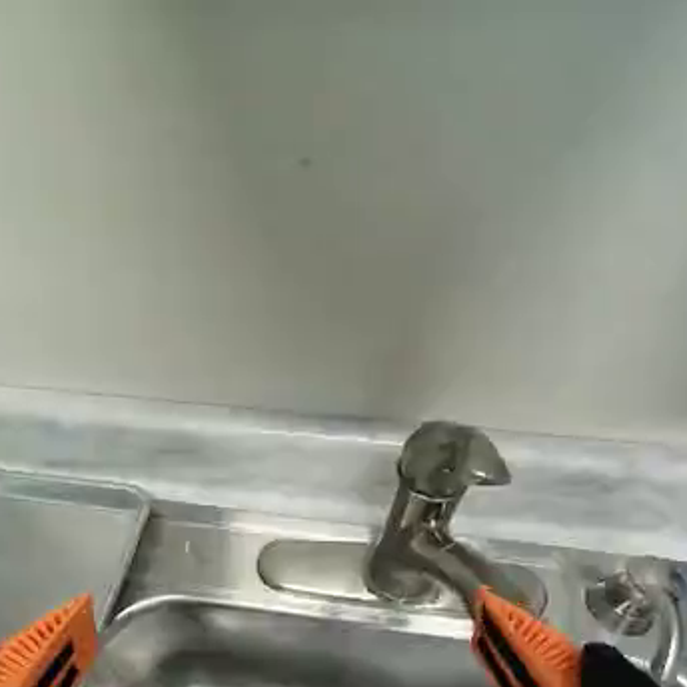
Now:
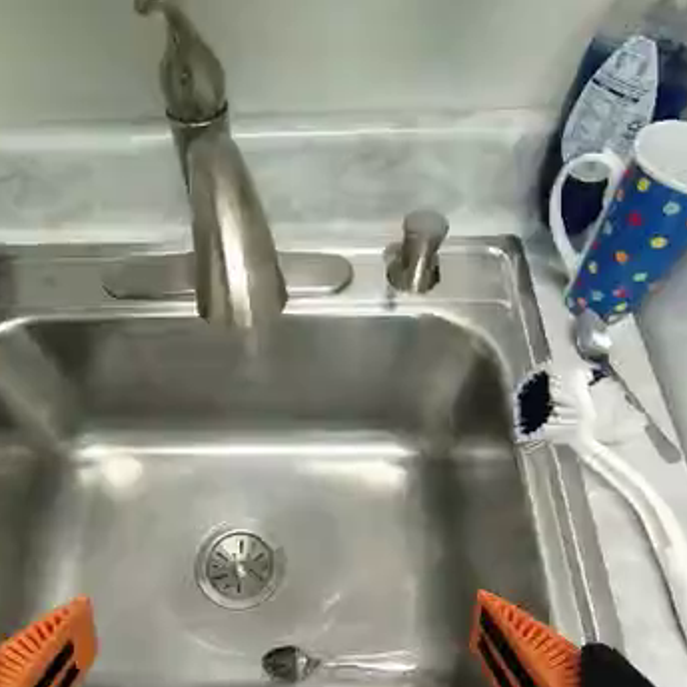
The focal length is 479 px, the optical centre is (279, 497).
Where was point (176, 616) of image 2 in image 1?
out of view
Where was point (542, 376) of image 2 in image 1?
out of view
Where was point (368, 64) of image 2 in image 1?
[600, 406]
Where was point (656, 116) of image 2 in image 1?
out of view
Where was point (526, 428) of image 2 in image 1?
out of view
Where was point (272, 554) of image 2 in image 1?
out of view
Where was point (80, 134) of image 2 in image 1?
[267, 425]
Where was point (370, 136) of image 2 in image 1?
[587, 467]
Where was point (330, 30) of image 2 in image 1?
[570, 379]
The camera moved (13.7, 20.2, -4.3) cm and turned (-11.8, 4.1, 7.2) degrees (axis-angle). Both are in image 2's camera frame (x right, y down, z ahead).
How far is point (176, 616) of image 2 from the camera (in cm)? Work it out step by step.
Same point in image 1: out of view, so can't triangulate
Depth: about 58.8 cm
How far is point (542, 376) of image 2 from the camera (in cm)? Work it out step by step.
Same point in image 1: out of view, so can't triangulate
Depth: about 38.4 cm
